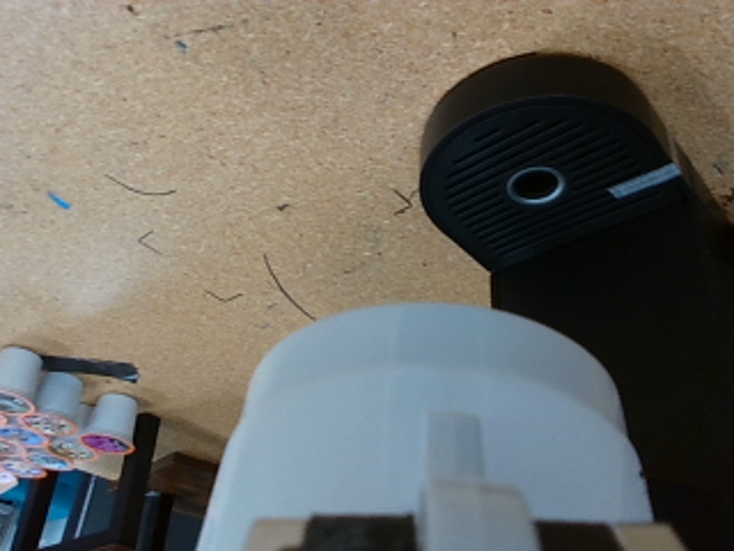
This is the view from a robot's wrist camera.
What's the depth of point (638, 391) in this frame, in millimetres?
approx. 323 mm
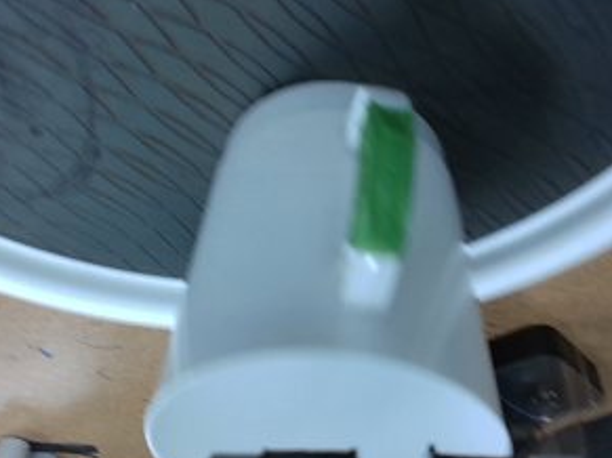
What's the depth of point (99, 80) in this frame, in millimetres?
approx. 169 mm
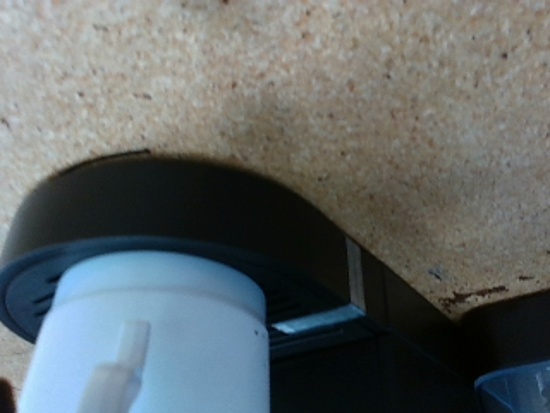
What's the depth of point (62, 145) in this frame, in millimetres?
approx. 154 mm
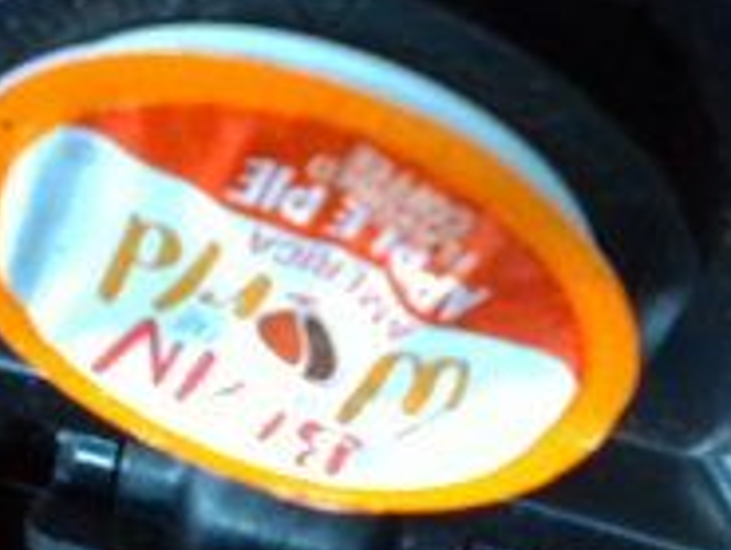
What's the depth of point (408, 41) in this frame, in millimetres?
approx. 68 mm
